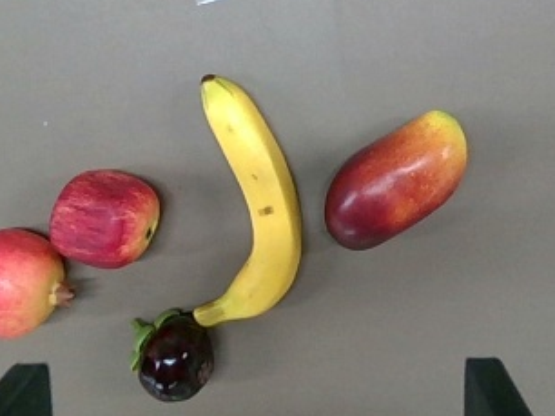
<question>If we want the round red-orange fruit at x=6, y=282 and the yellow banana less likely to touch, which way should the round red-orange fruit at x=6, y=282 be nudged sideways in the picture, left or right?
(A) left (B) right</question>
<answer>(A)</answer>
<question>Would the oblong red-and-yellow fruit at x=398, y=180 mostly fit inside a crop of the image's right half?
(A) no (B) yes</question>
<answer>(B)</answer>
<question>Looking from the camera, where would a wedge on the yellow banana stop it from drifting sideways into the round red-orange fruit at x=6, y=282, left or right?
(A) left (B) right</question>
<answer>(A)</answer>
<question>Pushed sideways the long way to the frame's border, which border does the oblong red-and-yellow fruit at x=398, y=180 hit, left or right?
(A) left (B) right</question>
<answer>(A)</answer>
